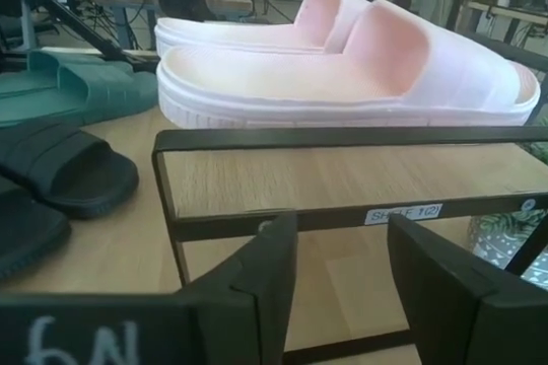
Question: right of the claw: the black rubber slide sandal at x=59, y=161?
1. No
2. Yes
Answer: 1

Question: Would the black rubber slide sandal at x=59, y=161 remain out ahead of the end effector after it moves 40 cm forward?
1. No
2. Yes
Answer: 1

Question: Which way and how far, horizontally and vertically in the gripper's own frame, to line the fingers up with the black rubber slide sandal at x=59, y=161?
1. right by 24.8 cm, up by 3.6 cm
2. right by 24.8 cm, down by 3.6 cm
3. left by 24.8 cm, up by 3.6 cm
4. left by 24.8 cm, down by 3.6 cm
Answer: 4

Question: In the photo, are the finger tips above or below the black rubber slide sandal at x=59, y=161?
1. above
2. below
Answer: 2

